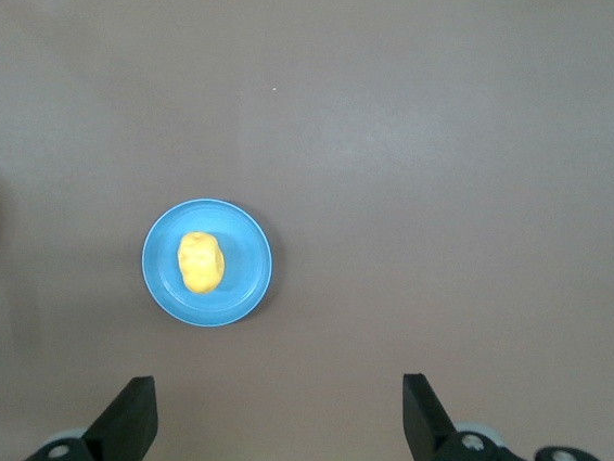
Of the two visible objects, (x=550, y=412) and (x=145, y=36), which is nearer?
(x=145, y=36)

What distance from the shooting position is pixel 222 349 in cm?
67.8

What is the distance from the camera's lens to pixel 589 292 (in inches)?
26.27

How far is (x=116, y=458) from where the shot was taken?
4.64 inches

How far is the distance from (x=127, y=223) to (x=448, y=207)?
0.50 metres

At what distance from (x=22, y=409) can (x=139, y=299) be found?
0.899 feet

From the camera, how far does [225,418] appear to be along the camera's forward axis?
690 mm

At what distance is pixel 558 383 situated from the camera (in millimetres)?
684

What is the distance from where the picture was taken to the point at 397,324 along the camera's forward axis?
2.208 ft

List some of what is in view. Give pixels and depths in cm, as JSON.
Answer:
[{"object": "potato", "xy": [201, 261], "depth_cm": 60.6}, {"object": "plate", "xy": [164, 287], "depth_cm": 65.7}]

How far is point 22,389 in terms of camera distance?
0.68 metres

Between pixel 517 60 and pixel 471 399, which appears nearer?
pixel 517 60

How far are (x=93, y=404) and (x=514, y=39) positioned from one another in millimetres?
879

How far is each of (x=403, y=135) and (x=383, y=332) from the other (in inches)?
12.31

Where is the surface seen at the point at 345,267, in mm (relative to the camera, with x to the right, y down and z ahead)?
(61, 58, 663)

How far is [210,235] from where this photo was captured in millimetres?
631

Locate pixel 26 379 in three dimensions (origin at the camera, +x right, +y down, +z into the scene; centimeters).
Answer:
(-46.0, 24.4, 68.2)
